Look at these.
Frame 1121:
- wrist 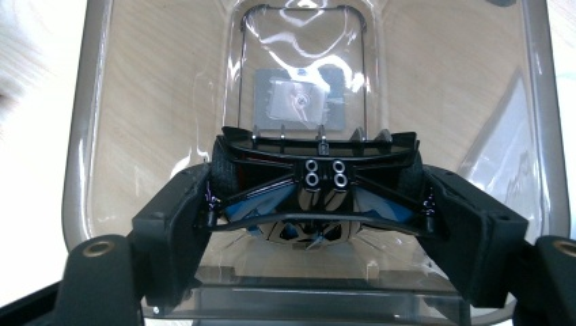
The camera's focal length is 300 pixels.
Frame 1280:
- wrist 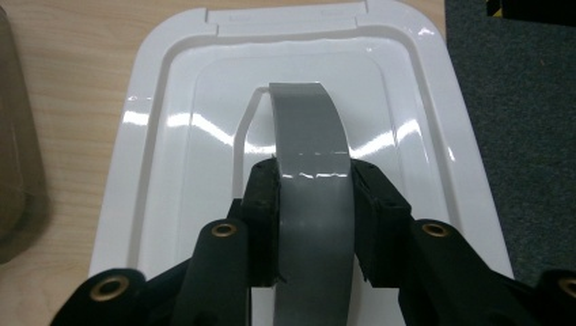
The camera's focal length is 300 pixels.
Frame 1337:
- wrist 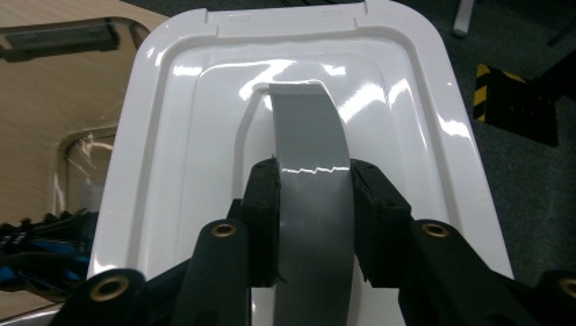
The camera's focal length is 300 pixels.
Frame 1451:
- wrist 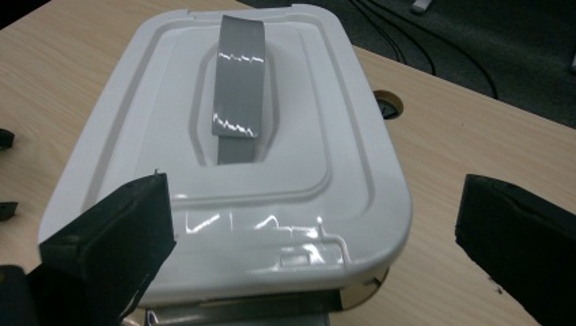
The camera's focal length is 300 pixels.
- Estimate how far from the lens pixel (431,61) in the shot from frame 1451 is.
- 128.1 cm
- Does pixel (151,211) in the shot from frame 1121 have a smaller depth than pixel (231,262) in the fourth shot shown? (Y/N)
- Y
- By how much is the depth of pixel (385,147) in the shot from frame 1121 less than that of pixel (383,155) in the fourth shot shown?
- 7.8 cm
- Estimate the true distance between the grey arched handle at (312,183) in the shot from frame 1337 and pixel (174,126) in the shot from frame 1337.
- 11.1 cm
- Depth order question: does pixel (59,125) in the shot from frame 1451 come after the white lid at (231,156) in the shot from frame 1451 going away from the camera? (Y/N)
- Y
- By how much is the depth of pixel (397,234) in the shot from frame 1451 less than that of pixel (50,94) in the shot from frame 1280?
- 4.7 cm
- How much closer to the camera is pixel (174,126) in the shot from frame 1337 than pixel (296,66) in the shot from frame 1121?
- 7.1 cm
